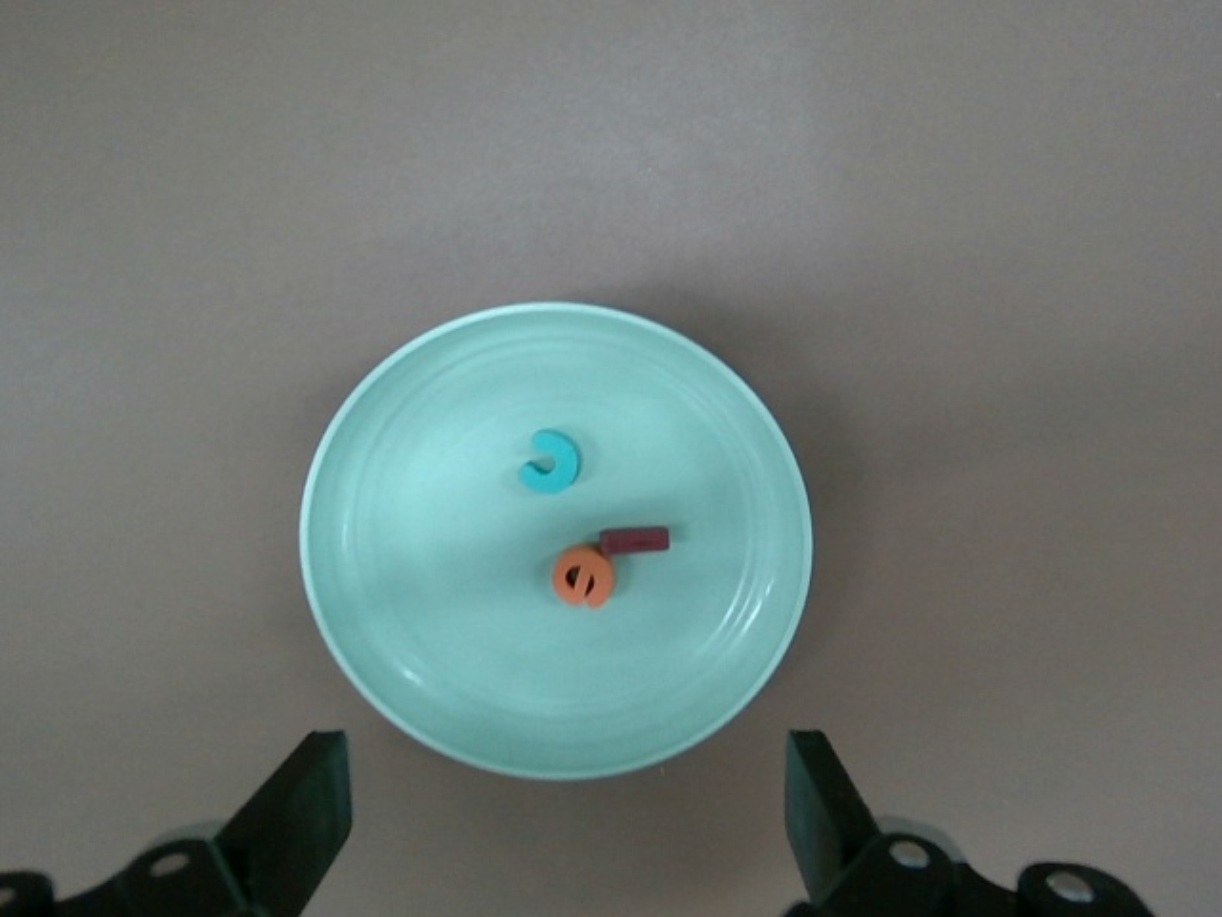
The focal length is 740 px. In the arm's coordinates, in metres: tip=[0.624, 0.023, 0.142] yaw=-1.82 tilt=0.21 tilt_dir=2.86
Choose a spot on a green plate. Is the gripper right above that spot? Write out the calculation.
Green plate: at (382, 633)
Spot straight below the gripper: (592, 516)
Gap right in the picture ≈ -0.086 m
Gap up in the picture ≈ -0.043 m
Picture right, in the arm's axes = (cos(yaw), sin(yaw)) = (cos(-1.82), sin(-1.82)) = (-0.247, -0.969)
Picture up, in the arm's axes = (-sin(yaw), cos(yaw)) = (0.969, -0.247)
Move = gap right × picture right + gap up × picture up = -0.086 × (-0.247, -0.969) + (-0.043) × (0.969, -0.247) = (-0.020, 0.094) m
Goal = tip + move = (0.624, 0.023) + (-0.020, 0.094) = (0.604, 0.117) m
Distance to move = √((-0.020)² + 0.094²) = 0.096 m
Lined up (within 0.02 m)? 0.096 ≥ 0.02, so no
